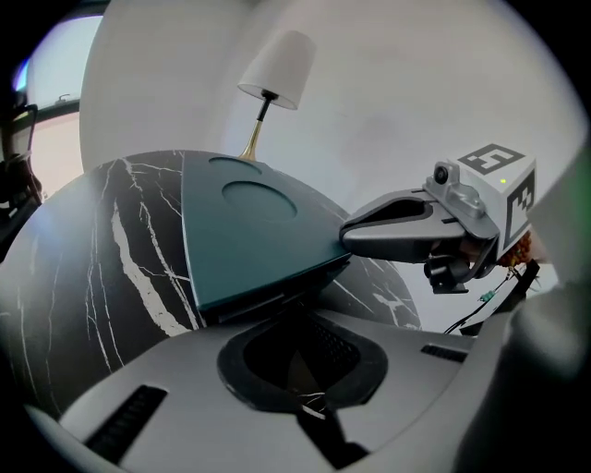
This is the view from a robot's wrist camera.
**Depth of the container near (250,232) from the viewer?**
Roughly 10 cm

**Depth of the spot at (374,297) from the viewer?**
Roughly 21 cm

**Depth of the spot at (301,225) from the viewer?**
Roughly 14 cm

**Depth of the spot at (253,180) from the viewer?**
Roughly 17 cm

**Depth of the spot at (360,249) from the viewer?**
Roughly 12 cm

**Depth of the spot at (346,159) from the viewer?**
Roughly 44 cm

